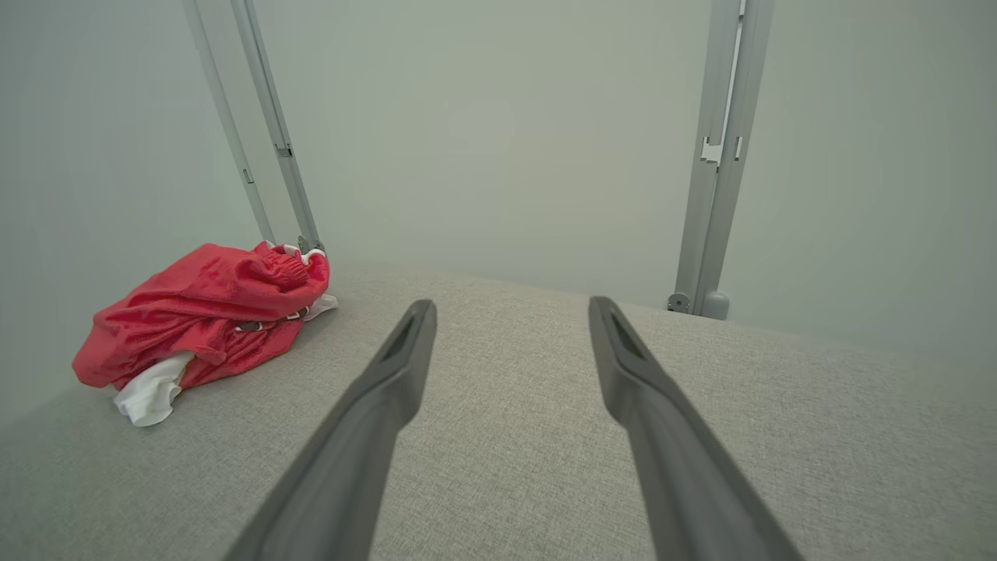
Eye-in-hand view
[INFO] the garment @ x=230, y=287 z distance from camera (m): 0.328
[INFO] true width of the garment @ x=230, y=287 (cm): 12.0
